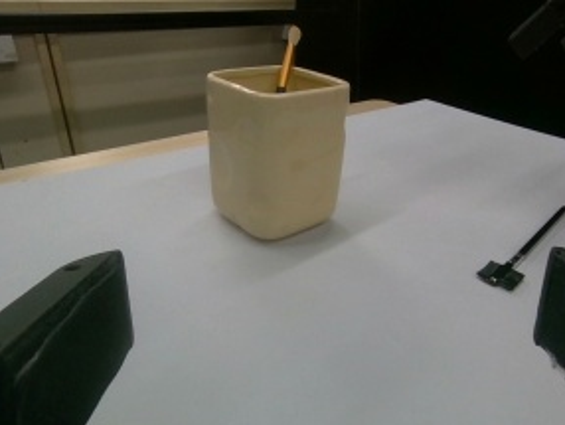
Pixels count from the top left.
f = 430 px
Depth reading at the cup at pixel (x=277, y=133)?
approximately 10.5 inches
Depth reading at the gold-handled makeup brush at pixel (x=295, y=34)?
approximately 13.0 inches
I need the width of the cup at pixel (x=277, y=133).
approximately 3.8 inches
The gold-handled makeup brush at pixel (x=295, y=34) is how far from the cup at pixel (x=277, y=133)?
approximately 4.4 inches
